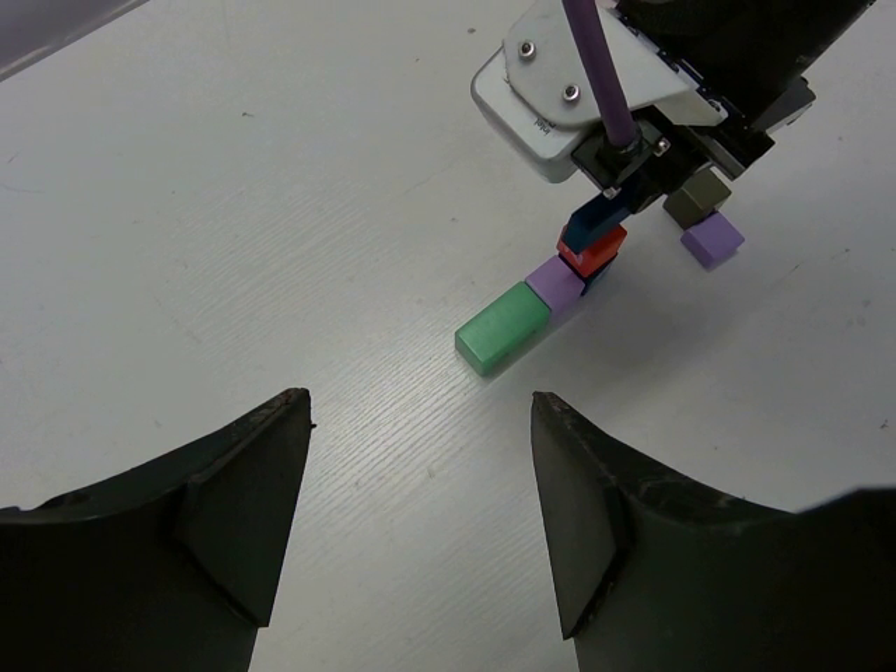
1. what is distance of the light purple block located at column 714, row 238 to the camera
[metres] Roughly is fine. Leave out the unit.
0.39
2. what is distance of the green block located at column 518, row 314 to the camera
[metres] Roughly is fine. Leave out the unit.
0.36
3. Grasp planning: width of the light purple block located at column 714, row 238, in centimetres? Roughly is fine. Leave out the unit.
3
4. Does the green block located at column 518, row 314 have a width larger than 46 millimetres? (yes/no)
No.
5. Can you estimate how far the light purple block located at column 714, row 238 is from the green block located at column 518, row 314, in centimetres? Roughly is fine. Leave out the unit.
16
